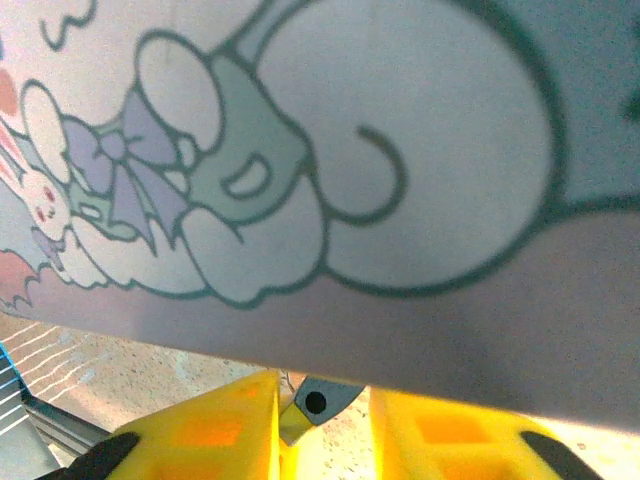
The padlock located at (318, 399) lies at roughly 11.1 centimeters from the camera.
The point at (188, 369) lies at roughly 22.3 centimeters from the camera.
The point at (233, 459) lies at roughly 5.6 centimeters from the camera.
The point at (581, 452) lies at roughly 11.1 centimeters from the camera.
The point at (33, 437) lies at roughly 54.1 centimeters from the camera.
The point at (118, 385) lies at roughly 30.0 centimeters from the camera.
